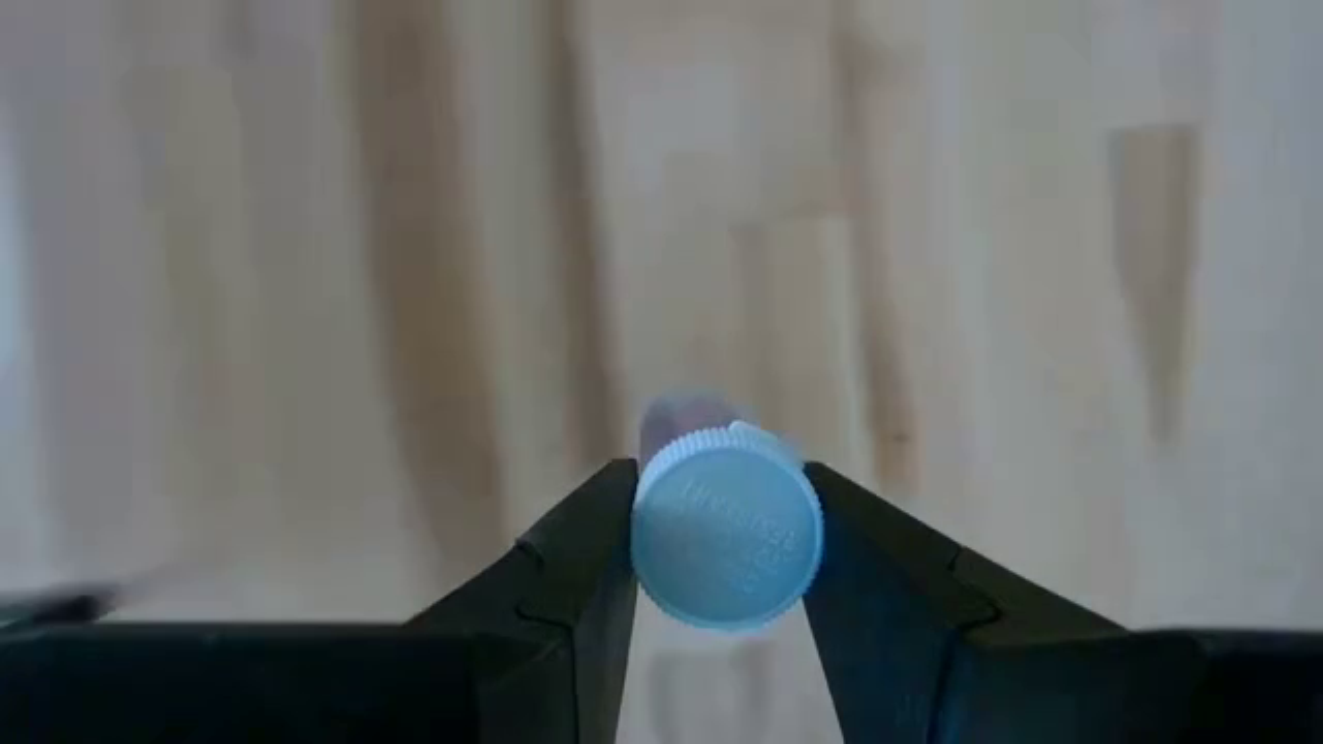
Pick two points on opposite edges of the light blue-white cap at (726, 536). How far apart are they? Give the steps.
Real size ≈ 2.8 cm
Edges: (726, 426), (726, 629)
Apparent size = 629 - 426 = 203 px
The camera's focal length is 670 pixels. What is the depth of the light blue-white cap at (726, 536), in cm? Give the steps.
Distance from the camera = focal length · real size / apparent size = 670 · 2.8 / 203 = 9.2 cm
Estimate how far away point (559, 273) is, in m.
0.24
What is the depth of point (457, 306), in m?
0.24
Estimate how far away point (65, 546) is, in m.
0.25
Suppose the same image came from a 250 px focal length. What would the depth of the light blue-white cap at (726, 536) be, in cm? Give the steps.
Distance from the camera = focal length · real size / apparent size = 250 · 2.8 / 203 = 3.4 cm
